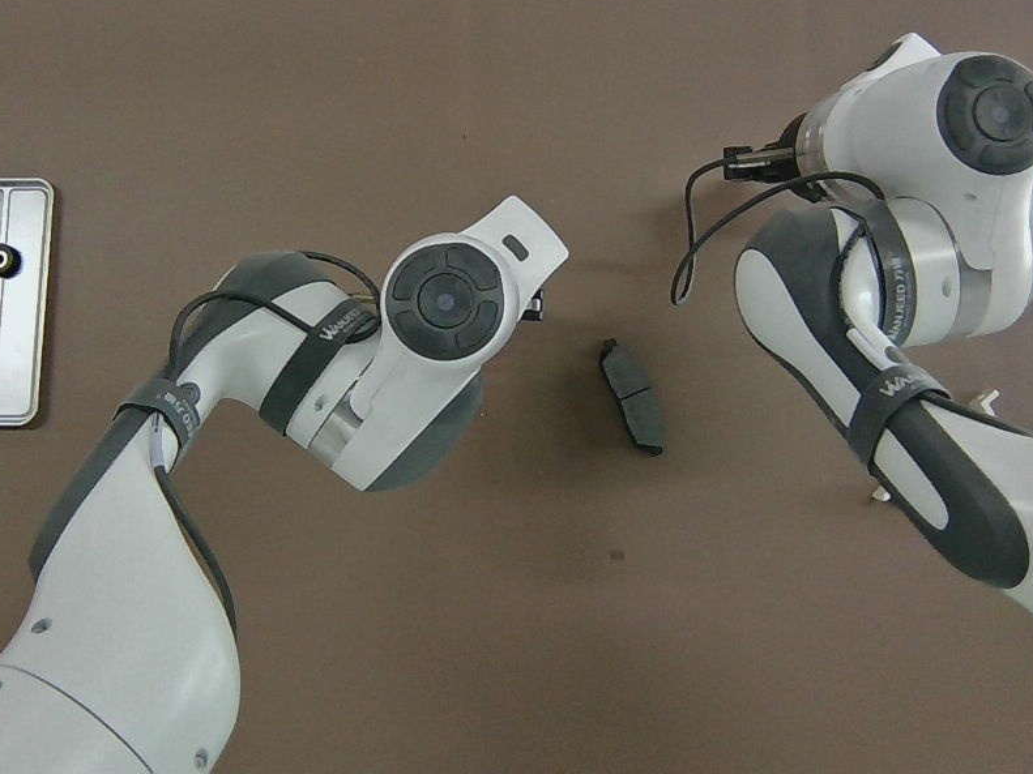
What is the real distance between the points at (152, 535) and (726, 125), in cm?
69.3
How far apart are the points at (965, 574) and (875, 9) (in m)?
0.685
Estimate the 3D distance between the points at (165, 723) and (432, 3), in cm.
73.6
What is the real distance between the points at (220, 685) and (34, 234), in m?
0.610
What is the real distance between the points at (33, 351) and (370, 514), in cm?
35.8
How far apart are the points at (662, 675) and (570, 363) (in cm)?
30.4
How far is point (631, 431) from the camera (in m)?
0.859
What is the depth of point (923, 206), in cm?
53.6
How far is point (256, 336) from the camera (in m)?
0.546
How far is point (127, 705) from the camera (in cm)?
38.1
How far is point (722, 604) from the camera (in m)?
0.846
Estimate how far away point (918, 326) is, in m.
0.541
